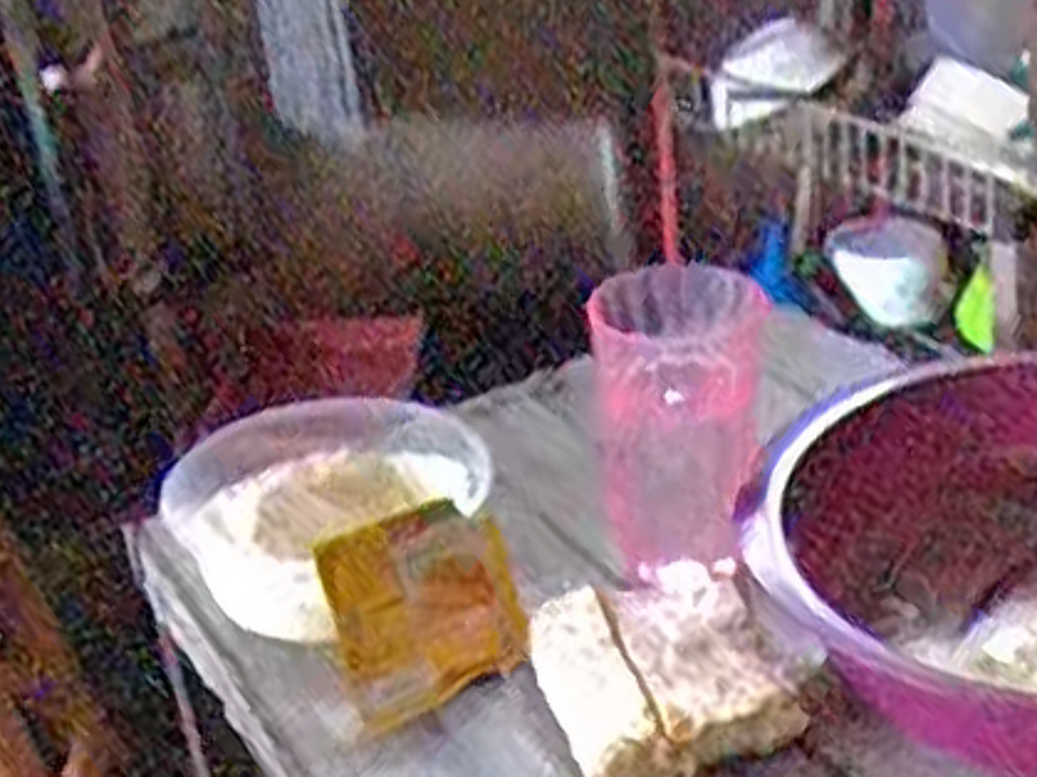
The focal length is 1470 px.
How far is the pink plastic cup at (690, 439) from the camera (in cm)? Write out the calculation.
Edge pixels: (678, 263), (710, 567)
Physical span: about 13.0 cm
Span in the image = sqrt((710 - 678)^2 + (567 - 263)^2) = 306 px
Distance from the camera = focal length * physical span / span in the image = 1470 * 13.0 / 306 = 62.5 cm
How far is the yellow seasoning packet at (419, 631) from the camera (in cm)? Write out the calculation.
Edge pixels: (381, 519), (443, 704)
Physical span: about 8.0 cm
Span in the image = sqrt((443 - 381)^2 + (704 - 519)^2) = 195 px
Distance from the camera = focal length * physical span / span in the image = 1470 * 8.0 / 195 = 60.3 cm
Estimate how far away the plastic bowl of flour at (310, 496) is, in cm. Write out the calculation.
Edge pixels: (227, 617), (458, 418)
Physical span: about 14.0 cm
Span in the image = sqrt((458 - 227)^2 + (617 - 418)^2) = 305 px
Distance from the camera = focal length * physical span / span in the image = 1470 * 14.0 / 305 = 67.5 cm
